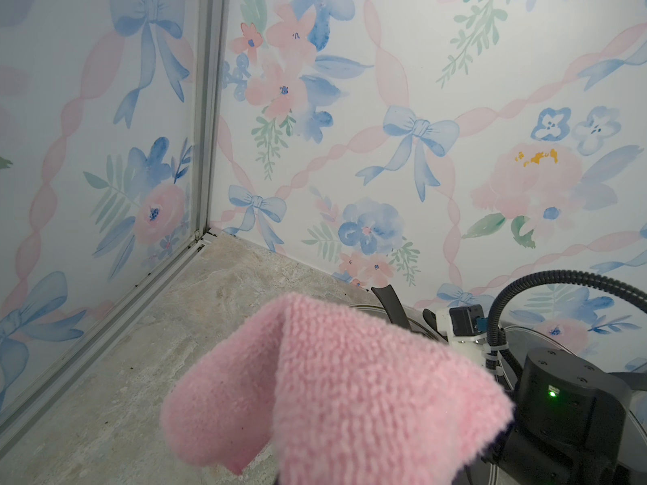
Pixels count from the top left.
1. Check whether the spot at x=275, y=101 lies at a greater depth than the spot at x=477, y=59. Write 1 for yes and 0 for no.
1
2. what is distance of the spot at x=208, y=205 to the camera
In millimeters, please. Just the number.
674
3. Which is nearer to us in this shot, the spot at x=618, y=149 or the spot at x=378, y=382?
spot at x=378, y=382
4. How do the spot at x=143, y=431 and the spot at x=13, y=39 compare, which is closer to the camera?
spot at x=13, y=39
